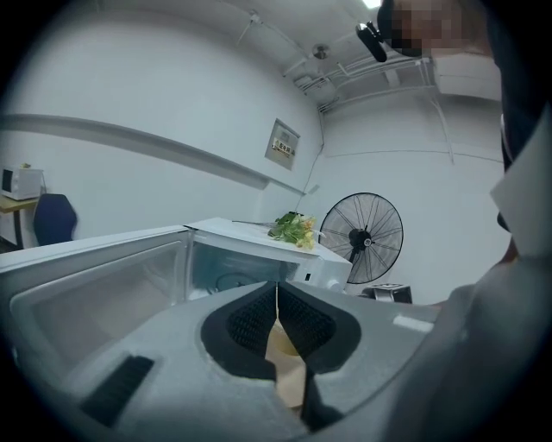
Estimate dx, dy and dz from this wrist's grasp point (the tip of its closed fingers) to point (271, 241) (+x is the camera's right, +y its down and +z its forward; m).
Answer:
(-0.020, 0.007, 0.247)

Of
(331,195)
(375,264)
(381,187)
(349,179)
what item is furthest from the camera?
(331,195)

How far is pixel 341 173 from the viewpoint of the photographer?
1.653 meters

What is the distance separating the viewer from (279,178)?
1602 mm

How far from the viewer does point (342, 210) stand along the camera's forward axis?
3.614 ft

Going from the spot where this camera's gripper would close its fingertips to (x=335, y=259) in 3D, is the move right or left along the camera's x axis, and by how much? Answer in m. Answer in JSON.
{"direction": "right", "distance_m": 0.156}

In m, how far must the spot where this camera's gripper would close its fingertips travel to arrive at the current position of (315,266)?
0.253

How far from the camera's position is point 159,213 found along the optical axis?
0.988m

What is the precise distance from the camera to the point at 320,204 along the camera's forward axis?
5.981 feet

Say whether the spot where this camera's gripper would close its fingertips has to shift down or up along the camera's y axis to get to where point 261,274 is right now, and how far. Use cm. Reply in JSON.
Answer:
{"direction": "down", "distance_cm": 19.2}

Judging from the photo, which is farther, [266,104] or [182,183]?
[266,104]

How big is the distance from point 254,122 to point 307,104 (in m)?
1.094

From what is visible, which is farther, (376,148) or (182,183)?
(376,148)

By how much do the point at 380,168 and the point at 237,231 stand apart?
5.790ft

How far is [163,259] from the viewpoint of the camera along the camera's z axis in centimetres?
19.9

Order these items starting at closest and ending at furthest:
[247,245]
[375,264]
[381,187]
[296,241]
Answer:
[247,245]
[296,241]
[375,264]
[381,187]

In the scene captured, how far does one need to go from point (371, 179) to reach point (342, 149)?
65.7 centimetres

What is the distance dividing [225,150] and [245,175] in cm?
38.1

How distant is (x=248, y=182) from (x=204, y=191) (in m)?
0.513

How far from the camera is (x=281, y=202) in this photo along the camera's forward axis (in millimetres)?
1763

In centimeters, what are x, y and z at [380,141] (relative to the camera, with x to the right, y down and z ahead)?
(135.1, -100.7, 124.8)

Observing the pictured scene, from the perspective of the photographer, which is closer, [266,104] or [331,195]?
[266,104]

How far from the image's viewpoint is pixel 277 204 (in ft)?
5.676

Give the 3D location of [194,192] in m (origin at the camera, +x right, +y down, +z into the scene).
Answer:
(-0.803, -0.265, 1.160)

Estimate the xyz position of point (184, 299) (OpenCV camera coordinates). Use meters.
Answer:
(-0.251, 0.222, 0.281)

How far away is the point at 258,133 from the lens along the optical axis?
129.5cm

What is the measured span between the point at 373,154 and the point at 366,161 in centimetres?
13.1
